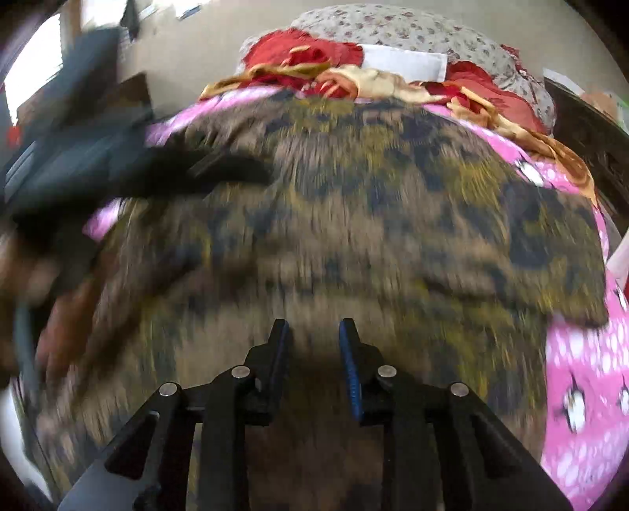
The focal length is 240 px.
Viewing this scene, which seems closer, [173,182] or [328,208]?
[173,182]

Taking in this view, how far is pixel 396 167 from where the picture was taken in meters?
0.18

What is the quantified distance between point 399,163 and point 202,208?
6.60 inches

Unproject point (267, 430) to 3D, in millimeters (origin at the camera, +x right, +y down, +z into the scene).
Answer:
(-23, 79, 94)

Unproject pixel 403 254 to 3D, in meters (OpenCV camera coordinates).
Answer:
(0.054, -0.006, 0.141)

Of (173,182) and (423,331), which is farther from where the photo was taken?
(423,331)

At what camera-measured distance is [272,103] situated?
0.803 ft

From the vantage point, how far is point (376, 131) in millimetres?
199

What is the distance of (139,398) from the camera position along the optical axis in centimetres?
9.8

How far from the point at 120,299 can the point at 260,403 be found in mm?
151

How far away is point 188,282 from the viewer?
5.81 inches

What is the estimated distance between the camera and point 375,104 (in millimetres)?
222

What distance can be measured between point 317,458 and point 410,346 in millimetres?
74

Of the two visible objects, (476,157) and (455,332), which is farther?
(476,157)

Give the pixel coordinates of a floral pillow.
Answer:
[393, 28]

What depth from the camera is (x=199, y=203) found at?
0.19 m

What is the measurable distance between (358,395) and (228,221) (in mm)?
149

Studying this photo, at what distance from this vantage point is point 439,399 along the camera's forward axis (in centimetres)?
6.4
